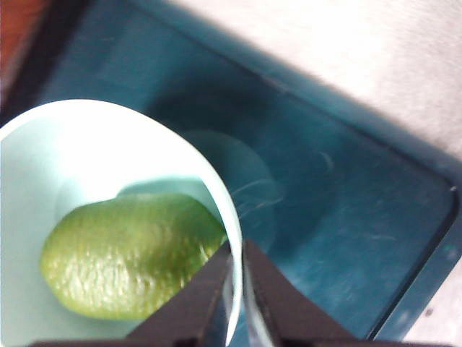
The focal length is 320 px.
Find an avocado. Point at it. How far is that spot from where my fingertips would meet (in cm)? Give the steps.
Where the fingertips would meet: at (239, 250), depth: about 12.3 cm
Avocado: at (131, 253), depth: about 11.9 cm
Ahead = object depth - fingertip depth = 11.9 - 12.3 = -0.4 cm
Right of the fingertips: about -3.9 cm
Down from the fingertips: about 0.0 cm
Straight-line distance = sqrt(ahead^2 + right^2 + down^2) = sqrt((-0.4)^2 + (-3.9)^2 + 0.0^2) = 3.9 cm
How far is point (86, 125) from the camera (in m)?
0.14
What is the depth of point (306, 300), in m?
0.08
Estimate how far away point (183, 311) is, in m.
0.08
